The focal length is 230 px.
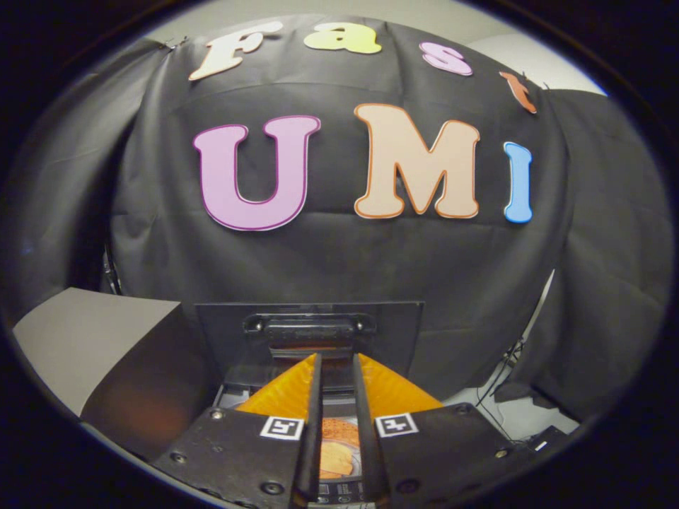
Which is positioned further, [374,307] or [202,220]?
[202,220]

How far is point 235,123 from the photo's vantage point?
42.2 cm

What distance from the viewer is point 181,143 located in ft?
1.396

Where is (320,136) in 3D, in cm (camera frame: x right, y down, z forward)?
(-4.2, -29.2, 43.7)

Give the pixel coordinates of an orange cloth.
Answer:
(339,452)

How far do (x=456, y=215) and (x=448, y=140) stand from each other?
211 millimetres

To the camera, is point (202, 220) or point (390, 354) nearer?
point (390, 354)

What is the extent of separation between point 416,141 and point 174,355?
25.15 inches

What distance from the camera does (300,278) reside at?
54.1 cm

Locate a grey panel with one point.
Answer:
(88,339)

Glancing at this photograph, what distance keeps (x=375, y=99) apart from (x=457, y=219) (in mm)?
387

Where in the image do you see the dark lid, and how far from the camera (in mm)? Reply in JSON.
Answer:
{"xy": [308, 332], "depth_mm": 293}

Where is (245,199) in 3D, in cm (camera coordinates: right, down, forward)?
(-21.0, -14.5, 47.9)

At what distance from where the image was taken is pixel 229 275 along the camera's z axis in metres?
0.534

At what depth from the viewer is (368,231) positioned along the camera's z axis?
50.7 cm

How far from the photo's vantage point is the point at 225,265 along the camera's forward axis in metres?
0.526

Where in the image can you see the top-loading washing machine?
(237, 396)

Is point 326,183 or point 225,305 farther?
point 326,183

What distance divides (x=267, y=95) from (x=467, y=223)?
2.017ft

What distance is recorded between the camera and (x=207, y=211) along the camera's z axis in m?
0.482

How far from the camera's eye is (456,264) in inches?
21.82
